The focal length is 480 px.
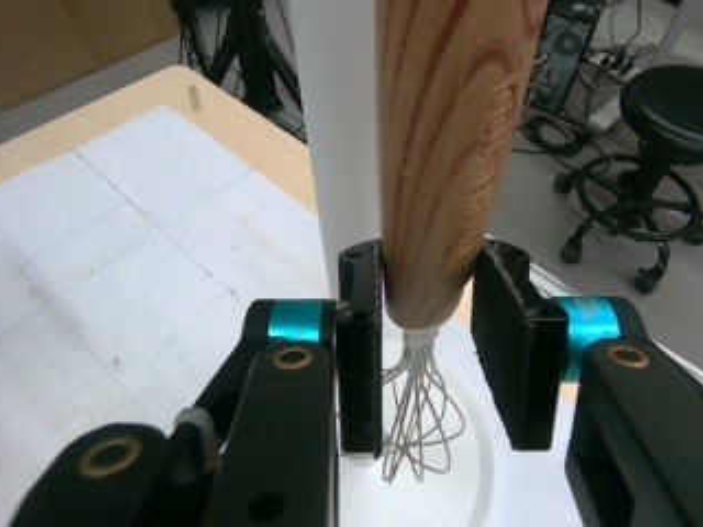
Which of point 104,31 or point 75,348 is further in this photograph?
point 104,31

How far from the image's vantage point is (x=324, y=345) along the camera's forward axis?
7.1cm

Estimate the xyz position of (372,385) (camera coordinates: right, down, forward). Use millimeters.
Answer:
(4, 20, 80)

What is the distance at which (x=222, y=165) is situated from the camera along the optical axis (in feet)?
1.941

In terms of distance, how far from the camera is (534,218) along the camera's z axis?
4.508 feet

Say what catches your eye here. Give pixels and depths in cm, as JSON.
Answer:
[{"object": "grained brown handle", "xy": [453, 141], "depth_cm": 7.7}]

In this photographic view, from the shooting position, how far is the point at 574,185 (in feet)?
4.589

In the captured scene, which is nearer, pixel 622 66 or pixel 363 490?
pixel 363 490

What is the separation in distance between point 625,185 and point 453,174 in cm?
144.9

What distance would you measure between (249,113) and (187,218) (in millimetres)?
213

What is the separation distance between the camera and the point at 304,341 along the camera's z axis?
0.072m

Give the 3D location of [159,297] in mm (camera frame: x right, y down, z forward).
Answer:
(-188, 34, 481)

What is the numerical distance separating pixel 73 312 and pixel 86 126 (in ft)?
1.026

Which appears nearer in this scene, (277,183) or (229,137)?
(277,183)

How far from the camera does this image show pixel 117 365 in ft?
1.442

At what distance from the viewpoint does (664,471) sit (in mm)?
47

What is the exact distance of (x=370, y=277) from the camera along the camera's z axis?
9.1 cm

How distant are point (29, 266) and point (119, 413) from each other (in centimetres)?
20.5
